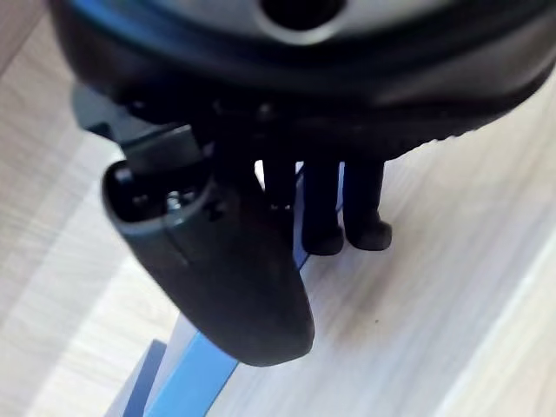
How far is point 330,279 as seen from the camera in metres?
0.150

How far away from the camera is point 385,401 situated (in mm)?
87

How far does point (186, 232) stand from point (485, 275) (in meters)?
0.088

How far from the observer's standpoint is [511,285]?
0.242 ft

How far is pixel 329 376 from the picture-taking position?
11.5 centimetres

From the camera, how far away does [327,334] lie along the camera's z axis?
5.10 inches

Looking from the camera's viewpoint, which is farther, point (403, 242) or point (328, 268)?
point (328, 268)

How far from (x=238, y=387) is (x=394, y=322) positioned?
0.440 feet

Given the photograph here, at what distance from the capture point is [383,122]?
0.185 feet

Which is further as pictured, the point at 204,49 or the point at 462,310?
the point at 462,310

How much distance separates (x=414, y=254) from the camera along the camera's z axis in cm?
10.8

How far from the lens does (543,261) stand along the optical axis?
0.230 ft

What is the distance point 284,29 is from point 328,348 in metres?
0.127

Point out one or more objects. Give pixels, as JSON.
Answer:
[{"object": "thin blue folder", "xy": [188, 373]}]

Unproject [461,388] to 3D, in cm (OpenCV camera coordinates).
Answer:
(4.8, 4.8, 7.1)

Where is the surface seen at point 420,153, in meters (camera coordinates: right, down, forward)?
(0.073, -0.031, 0.140)

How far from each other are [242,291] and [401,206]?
0.097 metres

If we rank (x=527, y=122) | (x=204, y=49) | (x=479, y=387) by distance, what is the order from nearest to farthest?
(x=204, y=49)
(x=479, y=387)
(x=527, y=122)
